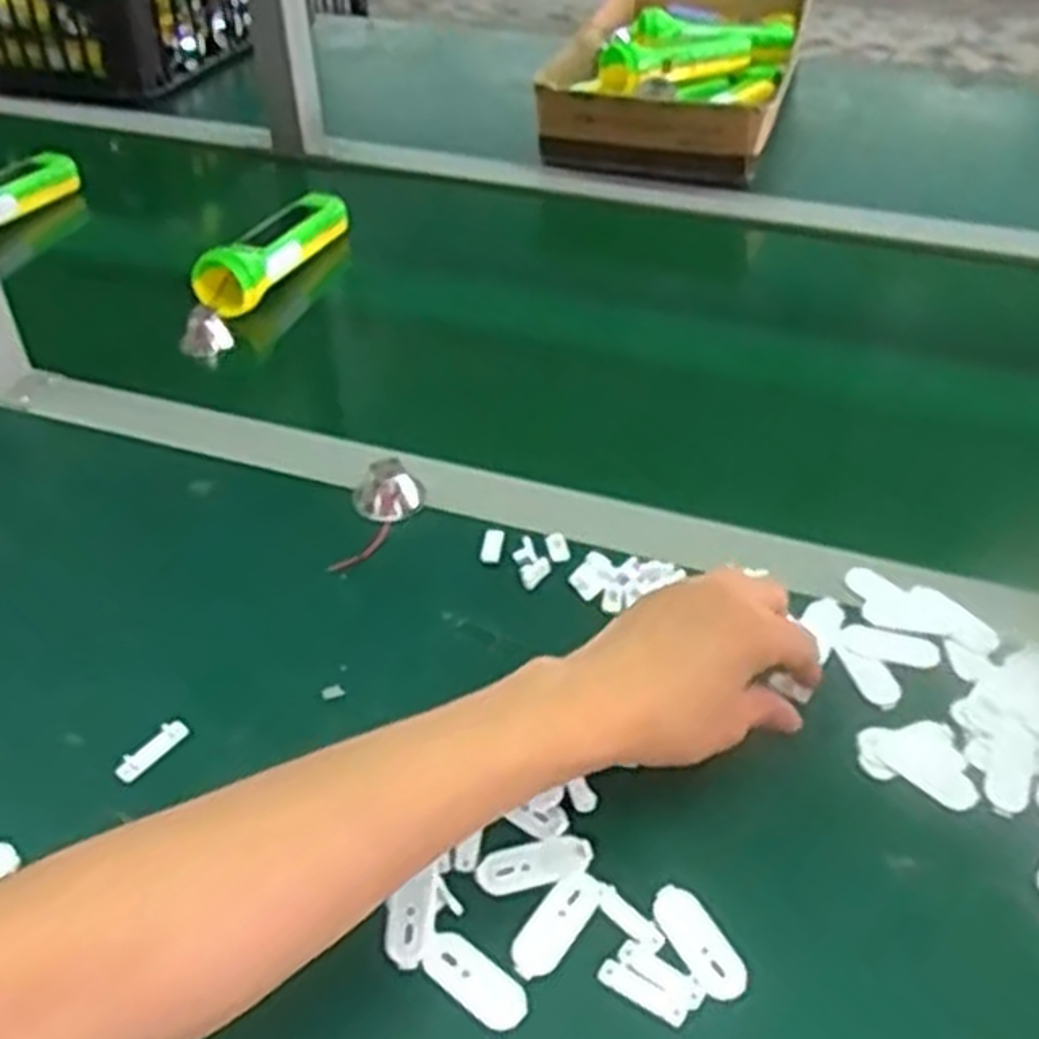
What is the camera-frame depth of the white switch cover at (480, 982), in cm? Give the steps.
Edge pixels: (427, 941), (521, 1022)
Actual size parallel to the image plane: about 5.0 cm
Size in the image = sqrt((521 - 427)^2 + (1022 - 941)^2) = 124 px
Focal length: about 1090 px
Depth = focal length * actual size / size in the image = 1090 * 5.0 / 124 = 44.0 cm
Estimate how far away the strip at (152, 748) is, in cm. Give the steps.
Edge pixels: (117, 779), (185, 723)
Actual size parallel to the image plane: about 4.3 cm
Size in the image = sqrt((185 - 117)^2 + (779 - 723)^2) = 88 px
Depth = focal length * actual size / size in the image = 1090 * 4.3 / 88 = 53.3 cm
